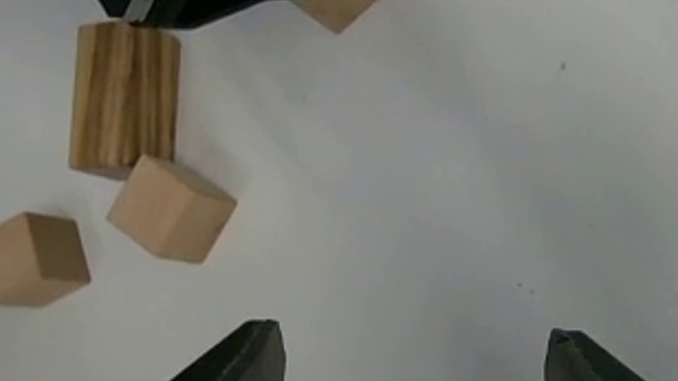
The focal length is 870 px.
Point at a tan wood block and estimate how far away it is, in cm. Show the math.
Position in the image: (170, 210)
Edges: (127, 185), (217, 239)
Span in the image = sqrt((217 - 127)^2 + (239 - 185)^2) = 105 px
Real span ≈ 4.0 cm
Distance = focal length * real span / span in the image = 870 * 4.0 / 105 = 33.1 cm
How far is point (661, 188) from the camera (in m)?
0.290
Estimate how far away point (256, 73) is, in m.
0.351
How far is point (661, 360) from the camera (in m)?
0.283
